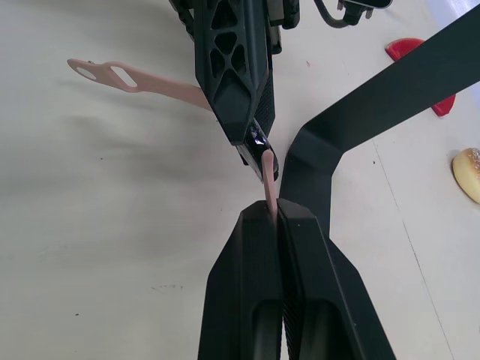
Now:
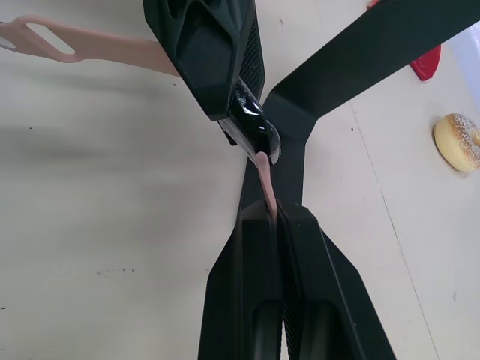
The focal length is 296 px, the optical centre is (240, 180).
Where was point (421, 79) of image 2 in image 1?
[439, 115]
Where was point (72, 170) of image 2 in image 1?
[133, 195]
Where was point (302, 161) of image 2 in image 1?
[329, 192]
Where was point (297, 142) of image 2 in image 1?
[324, 173]
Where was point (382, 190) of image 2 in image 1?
[404, 221]
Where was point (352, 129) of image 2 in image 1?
[374, 162]
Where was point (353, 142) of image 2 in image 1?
[375, 174]
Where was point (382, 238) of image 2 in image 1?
[405, 268]
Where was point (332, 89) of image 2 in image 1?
[358, 127]
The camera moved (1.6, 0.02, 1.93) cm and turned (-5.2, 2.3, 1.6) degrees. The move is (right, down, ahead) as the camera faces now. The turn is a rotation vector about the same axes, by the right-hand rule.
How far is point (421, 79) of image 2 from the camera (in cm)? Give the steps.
Match in image 1: (439, 115)
Lens distortion: small
Without the rotation = (439, 115) rotated by (5.2, -2.3, -1.6) degrees = (425, 83)
Parallax in x = 425 - 421 = 4 px, too small to triangulate
Depth ≈ 44.3 cm
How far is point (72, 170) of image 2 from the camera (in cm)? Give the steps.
Match in image 1: (133, 195)
Lens distortion: small
Without the rotation = (133, 195) rotated by (5.2, -2.3, -1.6) degrees = (120, 171)
Parallax in x = 120 - 72 = 48 px
Pixels from centre = 120 - 240 = -120 px
Depth = (focal length * move right - pixels from centre * move ahead) / parallax = (296 * 1.6 - (-120) * 1.93) / 48 = (473.6 - (-231.6)) / 48 = 705.2 / 48 = 14.7 cm
